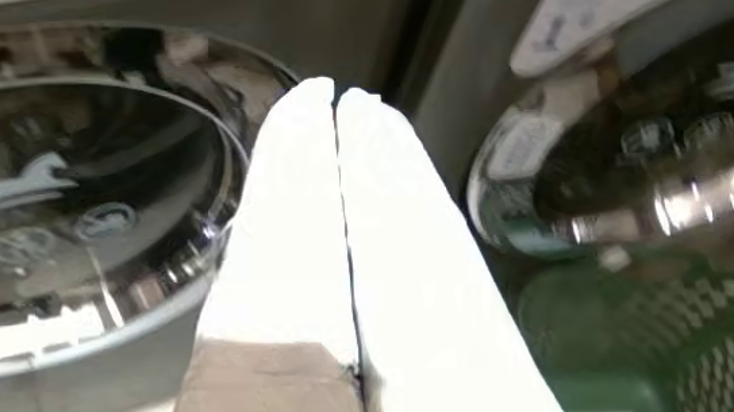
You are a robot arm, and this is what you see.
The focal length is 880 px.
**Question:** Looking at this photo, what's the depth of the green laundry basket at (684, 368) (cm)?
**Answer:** Approximately 128.1 cm.

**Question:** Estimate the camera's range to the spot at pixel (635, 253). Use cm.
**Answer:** It's about 114.1 cm away.

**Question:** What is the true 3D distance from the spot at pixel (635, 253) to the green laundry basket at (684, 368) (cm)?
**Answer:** They're about 23.8 cm apart.

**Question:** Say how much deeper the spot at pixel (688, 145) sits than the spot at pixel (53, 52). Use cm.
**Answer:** It's 44.5 cm farther away.

